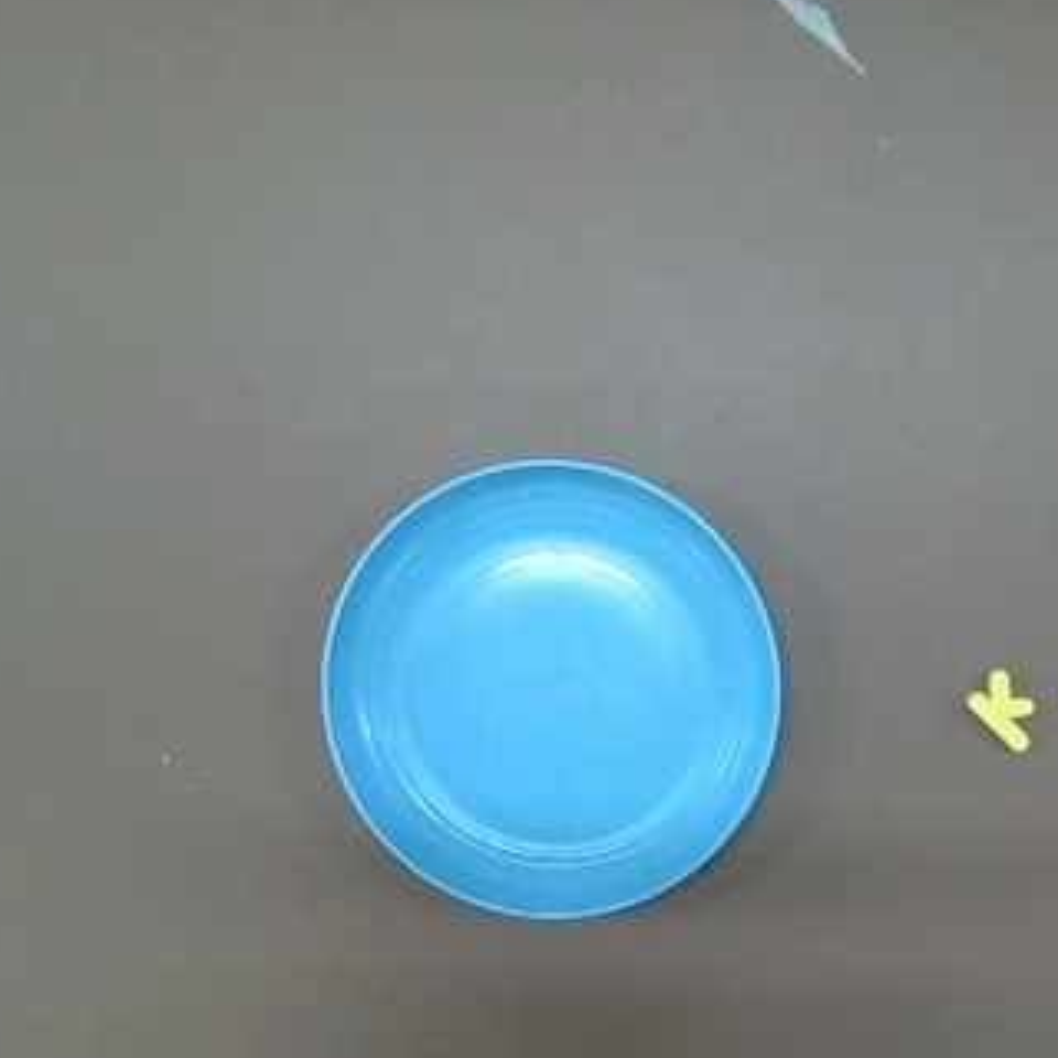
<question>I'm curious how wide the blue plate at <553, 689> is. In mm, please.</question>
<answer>197 millimetres</answer>
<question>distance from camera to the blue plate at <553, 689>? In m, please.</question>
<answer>0.567 metres</answer>
